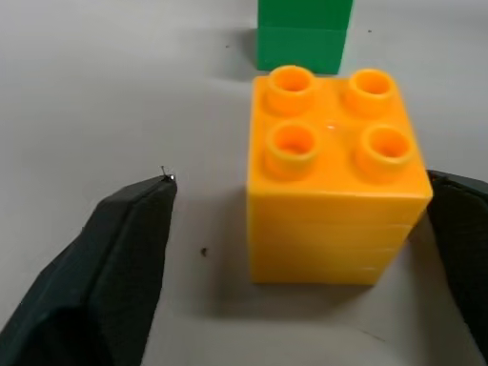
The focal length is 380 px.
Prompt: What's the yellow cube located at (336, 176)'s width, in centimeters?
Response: 3.2 centimeters

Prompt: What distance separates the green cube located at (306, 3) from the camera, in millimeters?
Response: 122 millimeters

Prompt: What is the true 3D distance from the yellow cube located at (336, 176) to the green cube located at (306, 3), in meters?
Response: 0.078 meters

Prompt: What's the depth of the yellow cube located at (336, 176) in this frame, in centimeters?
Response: 6.7 centimeters

